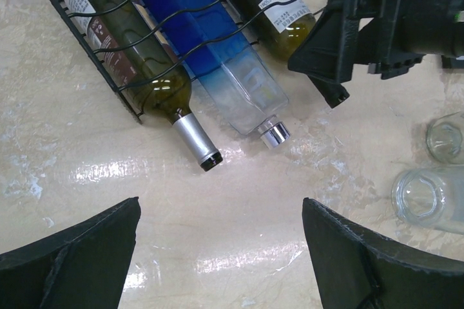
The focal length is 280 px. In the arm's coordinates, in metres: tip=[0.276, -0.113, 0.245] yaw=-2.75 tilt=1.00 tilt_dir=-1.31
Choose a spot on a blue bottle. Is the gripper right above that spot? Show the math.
Blue bottle: pixel (216, 45)
Going straight down, the gripper lands at: (193, 198)
Offset right in the image: about 0.017 m
Offset up in the image: about 0.178 m
Image right, in the arm's axes = (cos(yaw), sin(yaw)) = (cos(-2.75), sin(-2.75)) = (-0.924, -0.382)
Image up, in the arm's axes = (-sin(yaw), cos(yaw)) = (0.382, -0.924)
Move = offset right * image right + offset up * image up = 0.017 * (-0.924, -0.382) + 0.178 * (0.382, -0.924) = (0.052, -0.171) m
New position = tip + move = (0.276, -0.113) + (0.052, -0.171) = (0.328, -0.284) m
Distance to move = sqrt(0.052^2 + (-0.171)^2) = 0.179 m
Lined up (within 0.02 m)? 0.179 >= 0.02, so no
